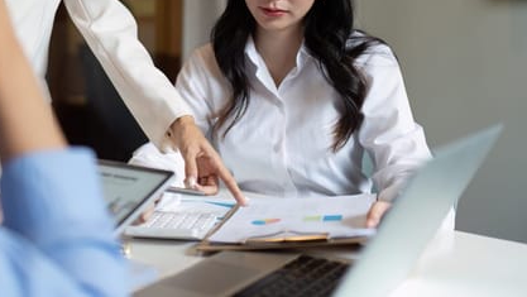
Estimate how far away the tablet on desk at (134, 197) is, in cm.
84.5
